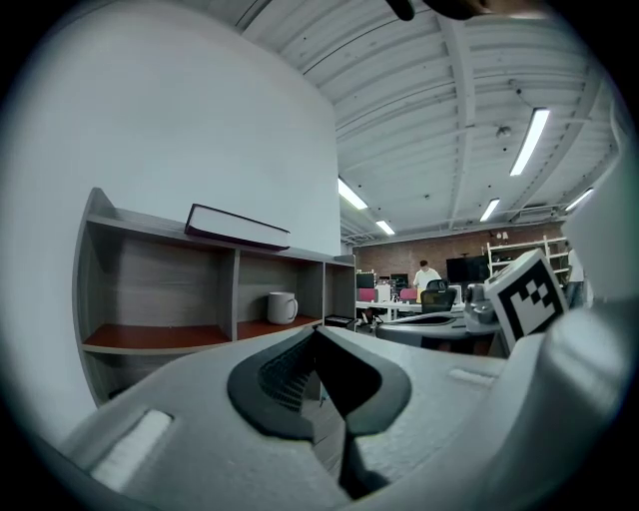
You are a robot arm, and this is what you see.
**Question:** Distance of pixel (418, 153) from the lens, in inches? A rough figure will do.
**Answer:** Approximately 68 in.

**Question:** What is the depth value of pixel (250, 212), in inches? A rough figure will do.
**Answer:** 18 in, roughly.

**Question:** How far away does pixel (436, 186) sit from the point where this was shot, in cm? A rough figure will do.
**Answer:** I'd say 237 cm.

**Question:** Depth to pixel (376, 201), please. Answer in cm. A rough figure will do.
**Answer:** Pixel (376, 201) sits about 316 cm away.

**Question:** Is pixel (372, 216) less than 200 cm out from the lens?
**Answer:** No

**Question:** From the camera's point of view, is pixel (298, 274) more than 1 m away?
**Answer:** No

